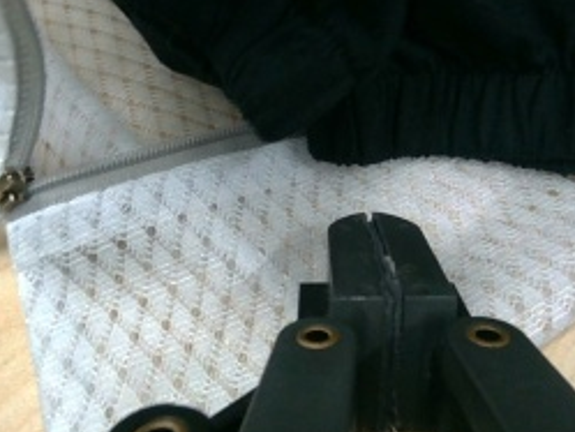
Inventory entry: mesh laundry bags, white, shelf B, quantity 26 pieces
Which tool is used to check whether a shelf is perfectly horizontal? A spirit level
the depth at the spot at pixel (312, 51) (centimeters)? 10.5 centimetres
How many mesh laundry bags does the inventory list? The inventory lists 26 pieces.
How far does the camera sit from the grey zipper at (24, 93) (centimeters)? 11.9 centimetres
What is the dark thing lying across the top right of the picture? A piece of black clothing
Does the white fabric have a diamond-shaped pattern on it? Yes, the white fabric has a diamond-shaped pattern.
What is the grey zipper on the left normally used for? It is used to open and close an opening in fabric.
